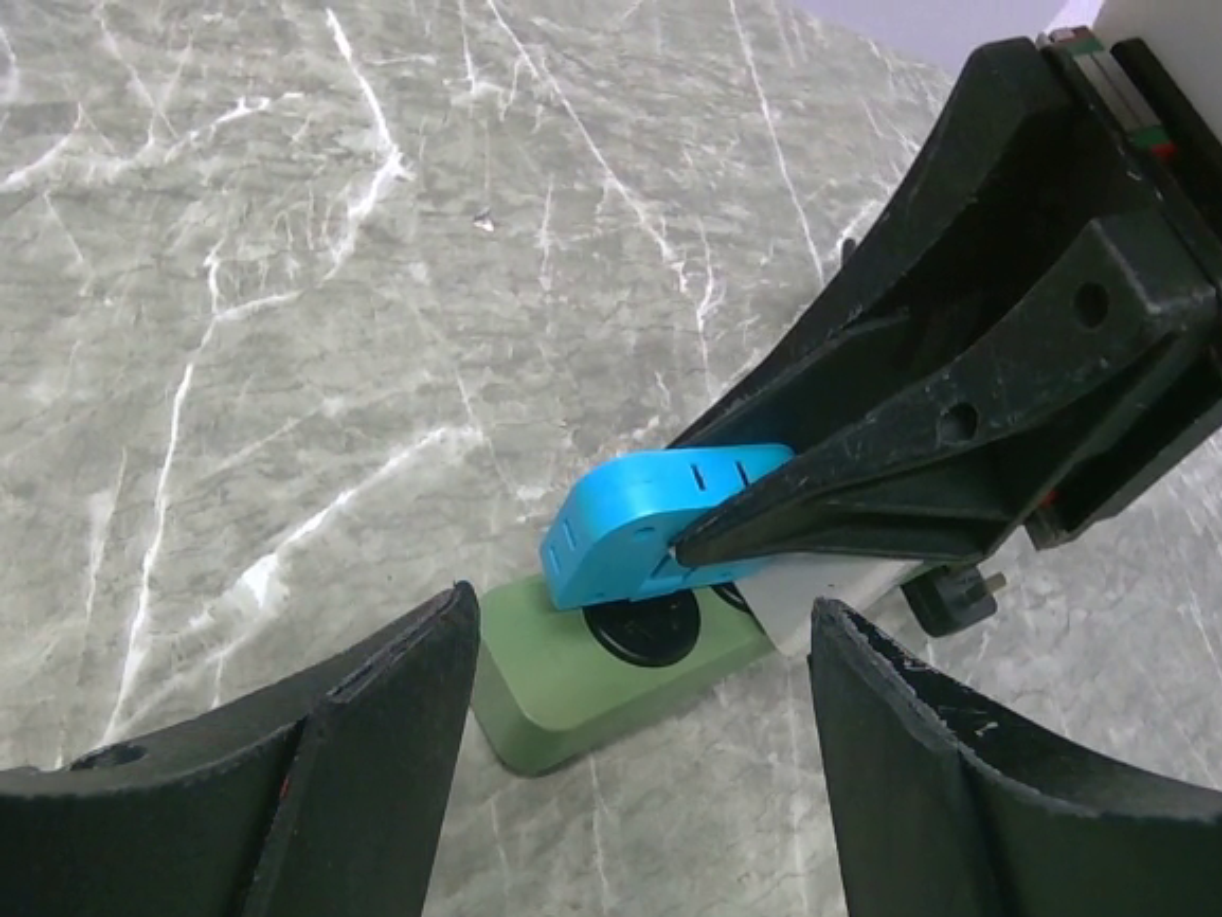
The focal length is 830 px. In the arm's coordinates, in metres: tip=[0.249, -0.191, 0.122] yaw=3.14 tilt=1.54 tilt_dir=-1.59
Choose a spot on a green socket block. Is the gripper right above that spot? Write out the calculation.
Green socket block: at (553, 699)
Spot straight below the gripper: (453, 789)
Offset right in the picture ≈ 0.013 m
Offset up in the picture ≈ 0.016 m
Picture right, in the arm's axes = (cos(yaw), sin(yaw)) = (cos(3.14), sin(3.14)) = (-1.000, 0.002)
Picture up, in the arm's axes = (-sin(yaw), cos(yaw)) = (-0.002, -1.000)
Move = offset right × picture right + offset up × picture up = 0.013 × (-1.000, 0.002) + 0.016 × (-0.002, -1.000) = (-0.013, -0.016) m
New position = tip + move = (0.249, -0.191) + (-0.013, -0.016) = (0.236, -0.207) m
Length of the move = √((-0.013)² + (-0.016)²) = 0.021 m
Lined up (within 0.02 m)? 0.021 ≥ 0.02, so no
